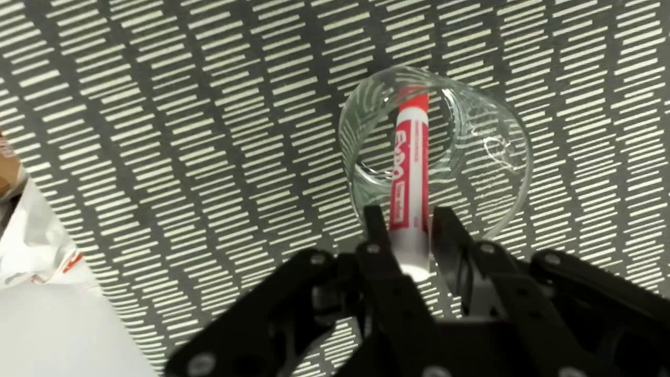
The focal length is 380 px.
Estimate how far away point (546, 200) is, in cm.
27.4
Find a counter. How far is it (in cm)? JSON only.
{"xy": [209, 157], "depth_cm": 24.0}
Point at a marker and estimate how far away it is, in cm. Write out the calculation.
Pixel: (411, 173)
Edge pixels: (391, 188), (428, 187)
Size in pixels = √((428 − 391)² + (188 − 187)²) = 37 px
Actual size ≈ 1.7 cm
Distance from the camera = focal length × actual size / size in pixels = 380 × 1.7 / 37 = 17.5 cm
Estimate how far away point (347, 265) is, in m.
0.12
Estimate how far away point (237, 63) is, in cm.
22.2
